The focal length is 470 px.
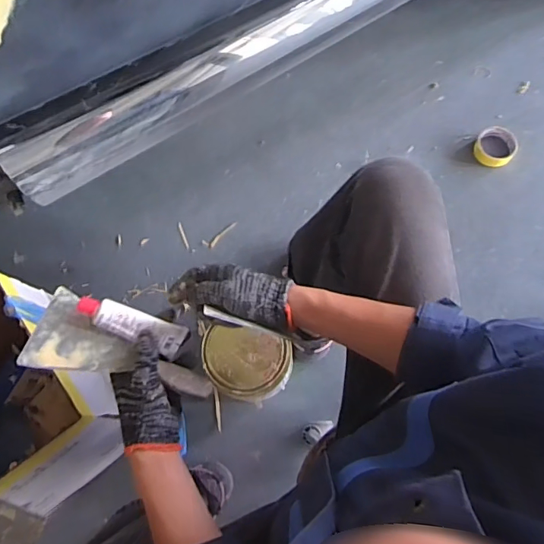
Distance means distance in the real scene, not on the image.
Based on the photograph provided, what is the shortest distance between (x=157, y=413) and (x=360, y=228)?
0.32m

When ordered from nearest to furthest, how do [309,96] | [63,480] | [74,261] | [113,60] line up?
[113,60]
[63,480]
[74,261]
[309,96]

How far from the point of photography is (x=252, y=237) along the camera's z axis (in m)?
1.07

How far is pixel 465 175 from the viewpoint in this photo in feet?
3.54

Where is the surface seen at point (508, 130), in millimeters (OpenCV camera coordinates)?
(549, -329, 1088)

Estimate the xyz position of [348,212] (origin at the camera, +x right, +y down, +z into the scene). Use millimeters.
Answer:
(97, -76, 594)

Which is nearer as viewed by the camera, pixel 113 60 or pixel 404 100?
pixel 113 60

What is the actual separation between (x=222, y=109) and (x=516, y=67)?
0.76m

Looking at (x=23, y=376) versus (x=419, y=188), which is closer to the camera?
(x=419, y=188)

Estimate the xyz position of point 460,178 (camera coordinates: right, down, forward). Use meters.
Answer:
(0.432, -0.215, 1.074)

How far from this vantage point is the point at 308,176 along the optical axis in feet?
3.71

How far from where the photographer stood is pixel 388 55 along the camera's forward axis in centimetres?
118.7

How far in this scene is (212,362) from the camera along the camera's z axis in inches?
33.73

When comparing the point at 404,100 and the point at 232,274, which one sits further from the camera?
the point at 404,100

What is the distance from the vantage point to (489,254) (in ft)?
3.40

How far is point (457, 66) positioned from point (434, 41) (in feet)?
0.29

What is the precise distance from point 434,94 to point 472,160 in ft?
0.66

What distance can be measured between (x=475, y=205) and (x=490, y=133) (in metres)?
0.19

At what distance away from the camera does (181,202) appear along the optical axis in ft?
3.60

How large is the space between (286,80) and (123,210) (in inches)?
20.34

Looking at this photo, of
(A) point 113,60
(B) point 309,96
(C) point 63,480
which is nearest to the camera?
(A) point 113,60

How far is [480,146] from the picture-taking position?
1.09 m

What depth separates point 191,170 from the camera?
3.639ft
